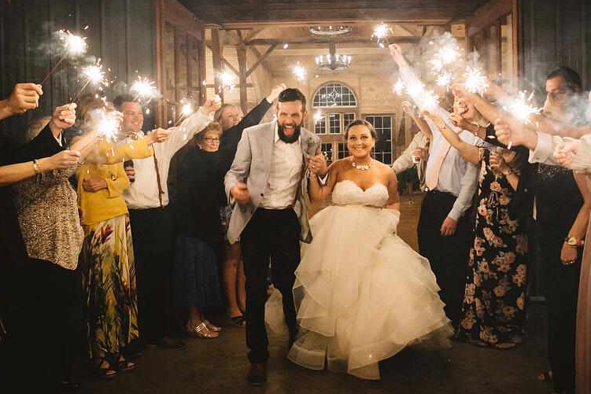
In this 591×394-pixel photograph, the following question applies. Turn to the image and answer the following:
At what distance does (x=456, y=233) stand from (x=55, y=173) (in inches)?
117

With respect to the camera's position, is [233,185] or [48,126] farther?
[233,185]

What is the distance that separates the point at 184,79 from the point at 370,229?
259 centimetres

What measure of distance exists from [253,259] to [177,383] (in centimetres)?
93

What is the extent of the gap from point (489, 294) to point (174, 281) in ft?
8.25

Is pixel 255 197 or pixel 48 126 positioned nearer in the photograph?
pixel 48 126

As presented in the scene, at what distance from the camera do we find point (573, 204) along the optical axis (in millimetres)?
3096

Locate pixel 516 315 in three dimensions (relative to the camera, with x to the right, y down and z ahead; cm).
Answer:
(167, 90, 388)

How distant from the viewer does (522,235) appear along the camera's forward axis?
3.78 m

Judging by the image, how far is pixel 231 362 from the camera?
3.87 metres

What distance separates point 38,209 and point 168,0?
95.3 inches

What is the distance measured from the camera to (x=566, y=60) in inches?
179

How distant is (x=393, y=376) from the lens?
3488 millimetres

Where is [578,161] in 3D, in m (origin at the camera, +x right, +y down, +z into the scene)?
(1.10, -0.14, 1.95)

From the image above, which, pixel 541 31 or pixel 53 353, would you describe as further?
pixel 541 31

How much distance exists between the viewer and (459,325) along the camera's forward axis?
4.09 metres

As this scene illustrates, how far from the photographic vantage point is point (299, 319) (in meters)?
3.73

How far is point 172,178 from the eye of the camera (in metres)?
4.86

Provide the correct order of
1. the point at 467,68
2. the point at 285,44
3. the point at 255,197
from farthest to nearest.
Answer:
the point at 285,44, the point at 467,68, the point at 255,197

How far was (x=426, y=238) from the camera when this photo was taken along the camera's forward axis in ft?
14.7

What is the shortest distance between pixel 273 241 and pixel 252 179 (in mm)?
463

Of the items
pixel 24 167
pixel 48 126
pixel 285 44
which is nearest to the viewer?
pixel 24 167

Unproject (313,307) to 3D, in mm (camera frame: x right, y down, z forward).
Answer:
(131, 767, 3675)
